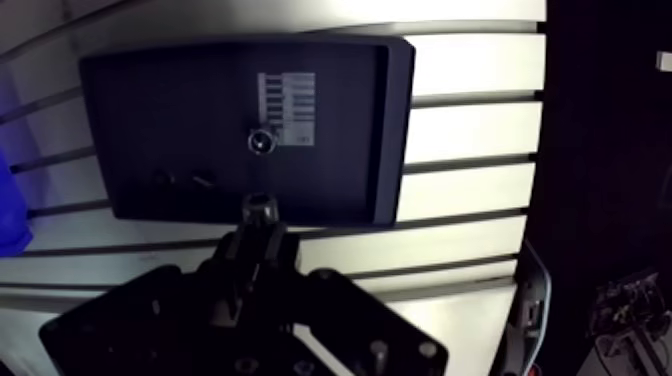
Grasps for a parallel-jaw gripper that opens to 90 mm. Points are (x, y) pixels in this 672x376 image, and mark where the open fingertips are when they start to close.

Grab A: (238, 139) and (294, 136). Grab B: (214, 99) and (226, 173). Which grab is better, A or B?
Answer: A

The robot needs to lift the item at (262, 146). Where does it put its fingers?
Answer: [[236, 124], [293, 147]]

